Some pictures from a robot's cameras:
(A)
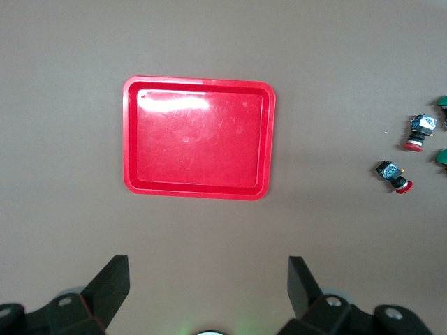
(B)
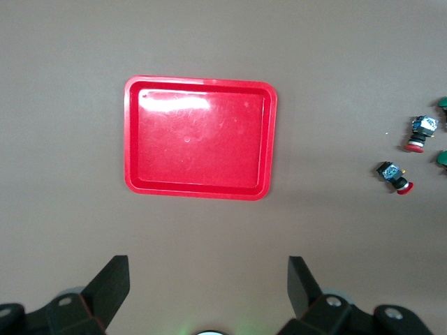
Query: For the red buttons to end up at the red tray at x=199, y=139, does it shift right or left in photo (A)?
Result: Left
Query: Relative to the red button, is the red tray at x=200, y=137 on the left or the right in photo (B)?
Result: Left
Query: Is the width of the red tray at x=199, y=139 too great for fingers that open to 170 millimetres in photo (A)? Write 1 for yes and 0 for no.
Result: 1
